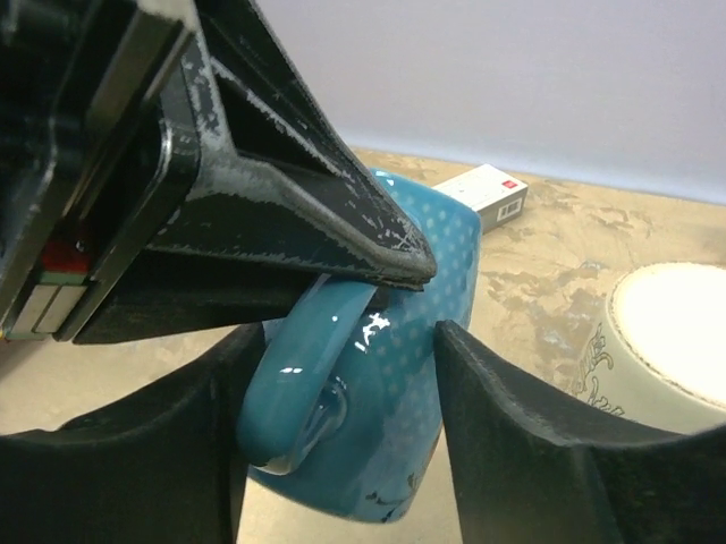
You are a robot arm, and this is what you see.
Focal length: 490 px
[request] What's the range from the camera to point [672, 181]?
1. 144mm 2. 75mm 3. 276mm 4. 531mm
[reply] 4. 531mm
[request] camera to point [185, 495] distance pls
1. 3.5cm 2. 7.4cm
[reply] 2. 7.4cm
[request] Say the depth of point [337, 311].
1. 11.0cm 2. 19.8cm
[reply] 1. 11.0cm
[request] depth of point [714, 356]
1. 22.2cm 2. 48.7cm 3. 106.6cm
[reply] 1. 22.2cm
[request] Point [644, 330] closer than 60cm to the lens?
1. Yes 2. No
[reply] 1. Yes
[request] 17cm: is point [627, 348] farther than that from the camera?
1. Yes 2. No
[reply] 1. Yes
